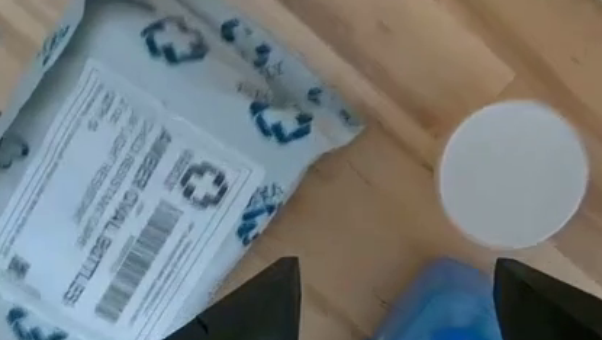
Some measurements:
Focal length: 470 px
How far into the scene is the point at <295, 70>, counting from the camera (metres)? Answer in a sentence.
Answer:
The camera is 0.211 metres from the point at <295, 70>.
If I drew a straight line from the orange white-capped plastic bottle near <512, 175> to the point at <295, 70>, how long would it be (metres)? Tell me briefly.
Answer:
0.110 metres
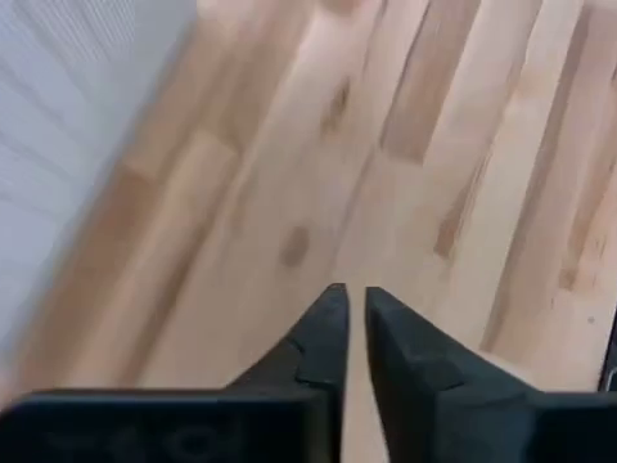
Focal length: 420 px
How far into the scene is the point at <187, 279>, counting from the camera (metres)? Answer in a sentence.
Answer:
The camera is 0.306 metres from the point at <187, 279>.
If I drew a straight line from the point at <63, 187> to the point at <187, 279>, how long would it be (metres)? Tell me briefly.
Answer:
0.100 metres
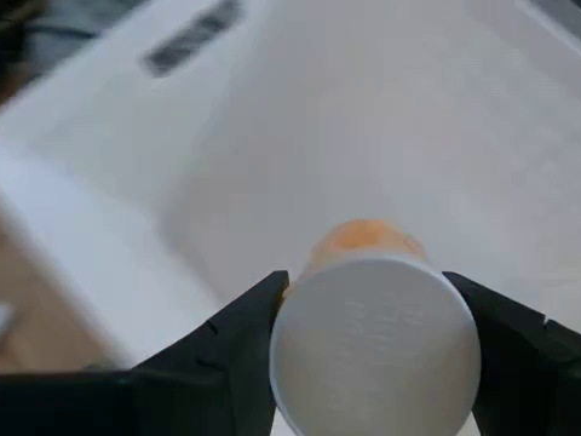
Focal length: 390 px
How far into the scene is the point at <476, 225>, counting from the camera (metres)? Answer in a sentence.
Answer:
The camera is 0.401 metres from the point at <476, 225>.
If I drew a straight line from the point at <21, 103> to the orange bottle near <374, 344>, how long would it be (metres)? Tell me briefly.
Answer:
0.236 metres
